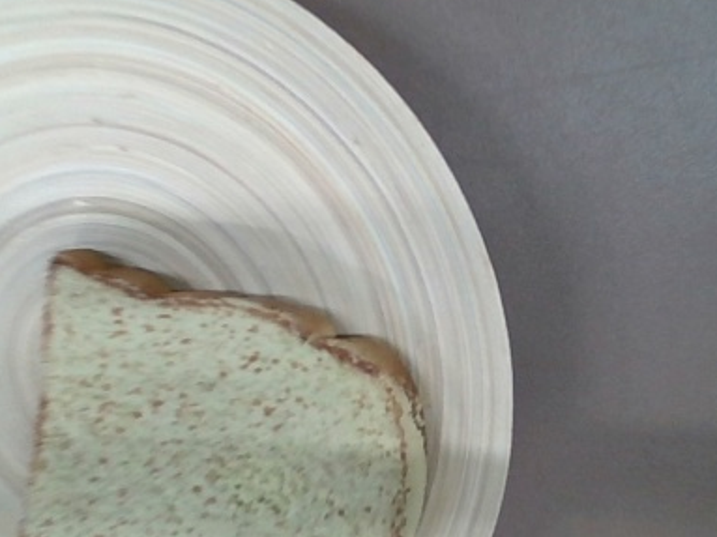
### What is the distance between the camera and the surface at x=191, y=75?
Depth: 23.4 centimetres.

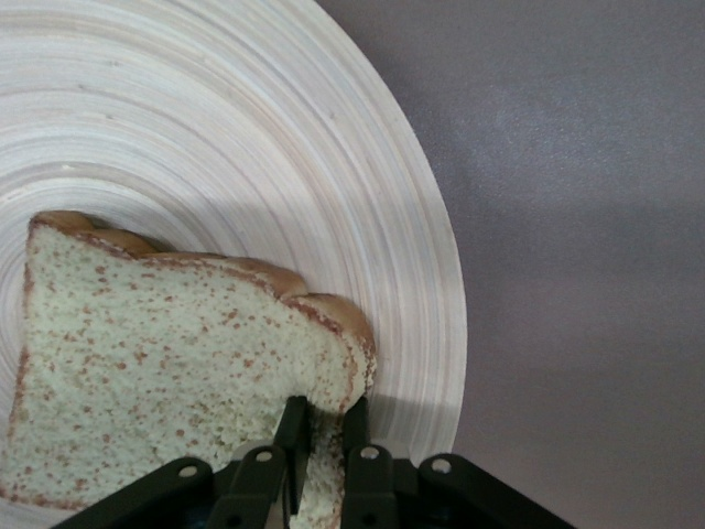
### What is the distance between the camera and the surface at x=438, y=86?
Depth: 17.5 centimetres.

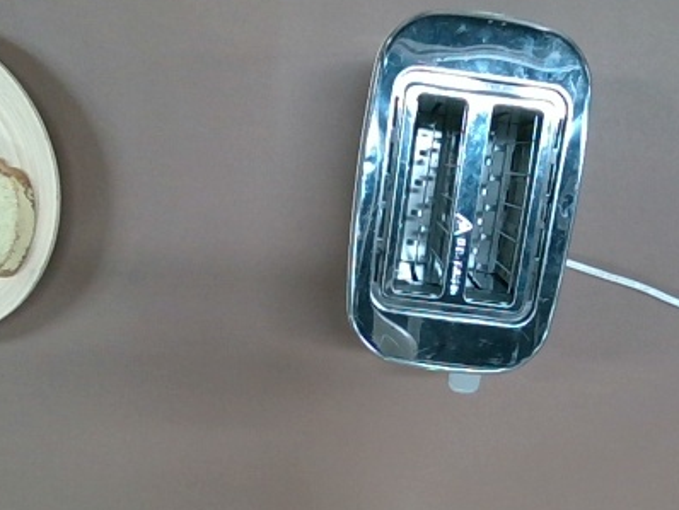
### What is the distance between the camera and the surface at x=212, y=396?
Depth: 68.3 centimetres.

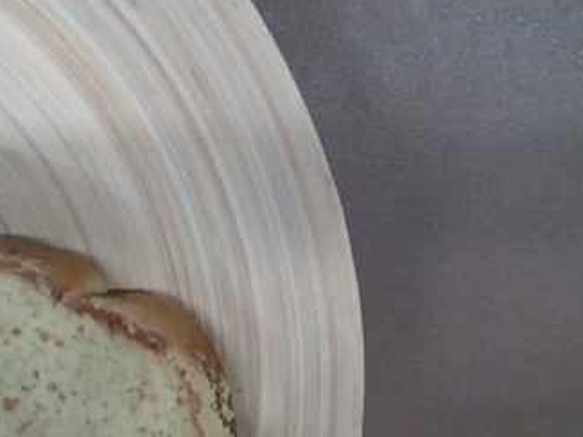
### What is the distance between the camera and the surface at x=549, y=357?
Depth: 20.2 centimetres.

